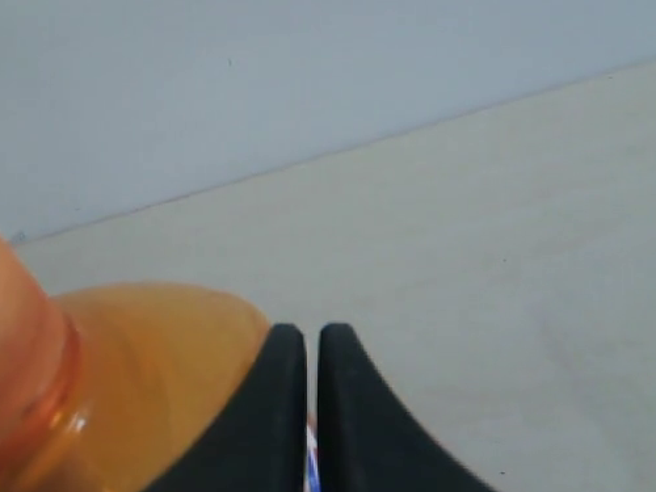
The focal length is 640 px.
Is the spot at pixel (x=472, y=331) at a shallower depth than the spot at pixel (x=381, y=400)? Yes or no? No
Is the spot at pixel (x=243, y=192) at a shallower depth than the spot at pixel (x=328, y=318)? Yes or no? No
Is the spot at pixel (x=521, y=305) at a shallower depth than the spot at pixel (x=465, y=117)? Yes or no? Yes
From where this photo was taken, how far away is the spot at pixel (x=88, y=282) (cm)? 46.9 cm
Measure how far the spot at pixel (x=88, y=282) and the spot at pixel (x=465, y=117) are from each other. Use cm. 31.4 cm
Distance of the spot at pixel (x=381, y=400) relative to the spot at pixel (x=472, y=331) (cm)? 27.8 cm
